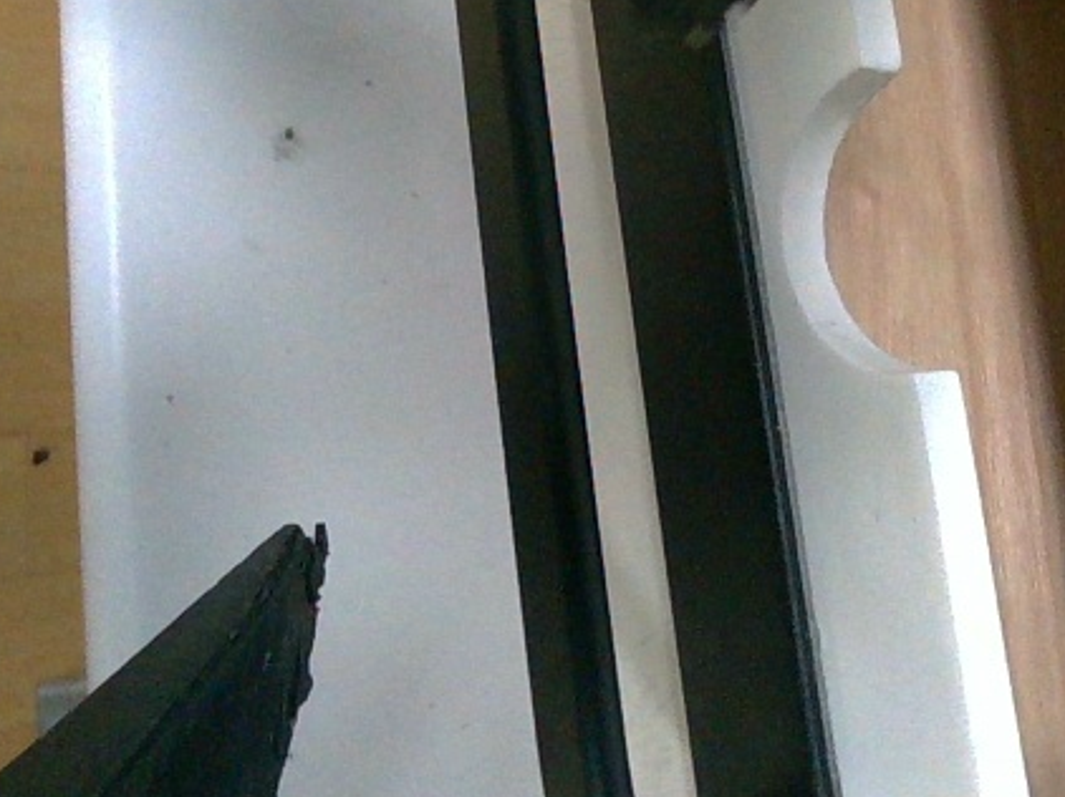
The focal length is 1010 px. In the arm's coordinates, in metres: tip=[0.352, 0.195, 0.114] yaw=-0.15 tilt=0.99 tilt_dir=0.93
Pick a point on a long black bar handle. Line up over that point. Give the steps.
Long black bar handle: pixel (526, 372)
Spot straight below the gripper: (171, 575)
Offset right in the picture ≈ 0.003 m
Offset up in the picture ≈ 0.024 m
Picture right, in the arm's axes = (cos(yaw), sin(yaw)) = (cos(-0.15), sin(-0.15)) = (0.989, -0.149)
Picture up, in the arm's axes = (-sin(yaw), cos(yaw)) = (0.149, 0.989)
Move = offset right × picture right + offset up × picture up = 0.003 × (0.989, -0.149) + 0.024 × (0.149, 0.989) = (0.007, 0.023) m
Goal = tip + move = (0.352, 0.195) + (0.007, 0.023) = (0.359, 0.218) m
Length of the move = √(0.007² + 0.023²) = 0.024 m
Lined up before the move (within 0.02 m)? 0.024 ≥ 0.02, so no
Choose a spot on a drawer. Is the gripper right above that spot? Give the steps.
Drawer: pixel (306, 192)
Spot straight below the gripper: (171, 575)
Offset right in the picture ≈ 0.022 m
Offset up in the picture ≈ 0.109 m
Picture right, in the arm's axes = (cos(yaw), sin(yaw)) = (cos(-0.15), sin(-0.15)) = (0.989, -0.149)
Picture up, in the arm's axes = (-sin(yaw), cos(yaw)) = (0.149, 0.989)
Move = offset right × picture right + offset up × picture up = 0.022 × (0.989, -0.149) + 0.109 × (0.149, 0.989) = (0.038, 0.105) m
Goal = tip + move = (0.352, 0.195) + (0.038, 0.105) = (0.390, 0.300) m
Length of the move = √(0.038² + 0.105²) = 0.112 m
Lined up (within 0.02 m)? 0.112 ≥ 0.02, so no
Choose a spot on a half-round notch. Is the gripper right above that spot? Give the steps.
Half-round notch: pixel (859, 228)
Spot straight below the gripper: (171, 575)
Offset right in the picture ≈ 0.103 m
Offset up in the picture ≈ 0.076 m
Picture right, in the arm's axes = (cos(yaw), sin(yaw)) = (cos(-0.15), sin(-0.15)) = (0.989, -0.149)
Picture up, in the arm's axes = (-sin(yaw), cos(yaw)) = (0.149, 0.989)
Move = offset right × picture right + offset up × picture up = 0.103 × (0.989, -0.149) + 0.076 × (0.149, 0.989) = (0.113, 0.060) m
Goal = tip + move = (0.352, 0.195) + (0.113, 0.060) = (0.465, 0.255) m
Length of the move = √(0.113² + 0.060²) = 0.128 m
Lined up (within 0.02 m)? 0.128 ≥ 0.02, so no
